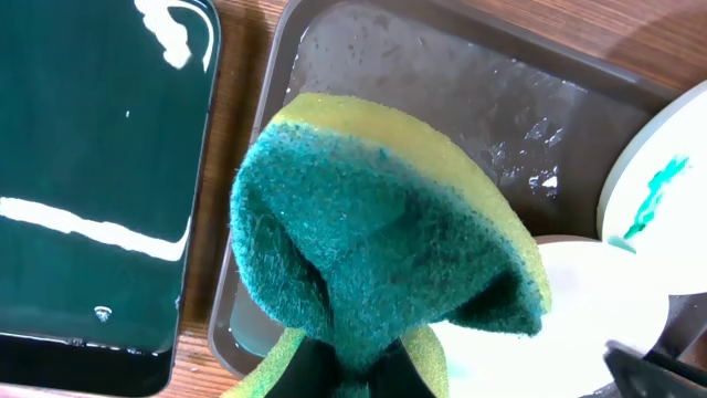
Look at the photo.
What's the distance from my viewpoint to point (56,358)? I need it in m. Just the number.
0.256
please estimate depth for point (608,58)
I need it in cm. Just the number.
23.0
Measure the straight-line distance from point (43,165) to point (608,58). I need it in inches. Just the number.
14.3
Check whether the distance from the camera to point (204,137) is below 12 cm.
No.
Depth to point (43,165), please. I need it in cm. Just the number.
21.8
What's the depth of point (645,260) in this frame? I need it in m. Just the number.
0.283
